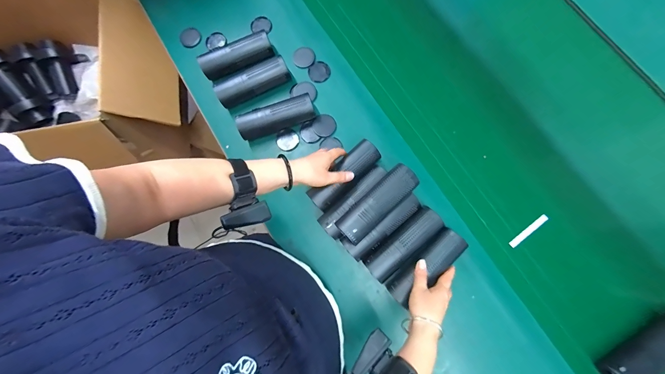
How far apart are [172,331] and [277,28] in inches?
28.17

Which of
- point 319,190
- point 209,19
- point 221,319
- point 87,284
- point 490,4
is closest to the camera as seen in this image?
point 87,284

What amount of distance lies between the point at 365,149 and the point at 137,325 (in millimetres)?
456

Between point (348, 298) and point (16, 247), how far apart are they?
0.485 m

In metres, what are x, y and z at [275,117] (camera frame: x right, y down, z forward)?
(-0.118, -0.144, 0.585)

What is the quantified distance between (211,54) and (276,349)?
0.624 m

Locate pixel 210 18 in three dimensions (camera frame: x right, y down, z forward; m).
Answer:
(-0.323, -0.447, 0.746)

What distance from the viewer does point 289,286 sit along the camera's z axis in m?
0.389

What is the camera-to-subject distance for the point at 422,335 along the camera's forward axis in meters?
0.399

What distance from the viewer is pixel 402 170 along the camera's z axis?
1.643 feet

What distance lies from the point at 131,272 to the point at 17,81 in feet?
3.862

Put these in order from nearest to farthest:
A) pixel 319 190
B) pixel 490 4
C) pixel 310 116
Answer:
pixel 319 190, pixel 310 116, pixel 490 4

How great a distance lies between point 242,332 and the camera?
0.206m

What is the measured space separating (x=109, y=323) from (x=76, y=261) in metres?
0.042

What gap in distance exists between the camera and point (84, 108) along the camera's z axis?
2.896ft

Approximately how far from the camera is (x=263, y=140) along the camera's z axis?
626 mm

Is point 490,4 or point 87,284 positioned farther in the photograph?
point 490,4

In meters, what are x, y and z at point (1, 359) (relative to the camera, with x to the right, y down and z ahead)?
(-0.153, 0.080, 0.130)

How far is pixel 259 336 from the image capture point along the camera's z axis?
0.215 metres

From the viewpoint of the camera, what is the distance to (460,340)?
543 millimetres

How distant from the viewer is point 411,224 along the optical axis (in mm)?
525

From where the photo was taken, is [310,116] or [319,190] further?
[310,116]
